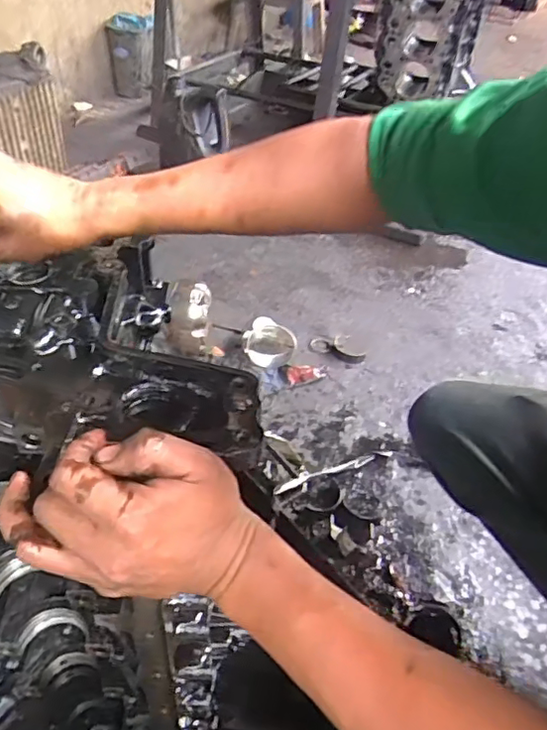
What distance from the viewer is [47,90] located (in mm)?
1413

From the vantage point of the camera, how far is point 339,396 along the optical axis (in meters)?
1.09

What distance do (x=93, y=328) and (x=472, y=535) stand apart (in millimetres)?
667

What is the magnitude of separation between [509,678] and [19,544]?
2.190 ft

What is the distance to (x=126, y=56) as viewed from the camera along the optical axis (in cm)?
234.3

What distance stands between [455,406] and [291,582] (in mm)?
417

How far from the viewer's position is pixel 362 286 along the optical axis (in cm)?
141.8

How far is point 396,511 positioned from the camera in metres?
0.90

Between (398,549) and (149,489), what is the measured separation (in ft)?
2.10

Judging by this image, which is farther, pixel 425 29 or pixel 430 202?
pixel 425 29

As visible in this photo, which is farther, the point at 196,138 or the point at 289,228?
the point at 196,138

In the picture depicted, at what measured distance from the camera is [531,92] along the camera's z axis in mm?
307

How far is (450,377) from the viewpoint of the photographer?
3.843 ft

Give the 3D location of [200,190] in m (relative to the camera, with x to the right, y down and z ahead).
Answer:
(-0.054, -0.128, 0.414)

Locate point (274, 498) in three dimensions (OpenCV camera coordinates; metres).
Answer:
(0.002, 0.193, 0.832)

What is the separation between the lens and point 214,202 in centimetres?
41.7

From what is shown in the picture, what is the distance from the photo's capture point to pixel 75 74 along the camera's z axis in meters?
2.30

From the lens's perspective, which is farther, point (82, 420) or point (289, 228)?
point (289, 228)

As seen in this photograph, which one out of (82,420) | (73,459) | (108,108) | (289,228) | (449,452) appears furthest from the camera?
(108,108)

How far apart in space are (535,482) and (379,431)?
441mm

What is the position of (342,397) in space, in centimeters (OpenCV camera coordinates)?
(13.1, 6.1, 108.8)

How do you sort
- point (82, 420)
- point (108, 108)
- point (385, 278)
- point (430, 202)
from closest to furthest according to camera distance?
1. point (430, 202)
2. point (82, 420)
3. point (385, 278)
4. point (108, 108)

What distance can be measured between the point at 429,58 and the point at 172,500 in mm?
1818
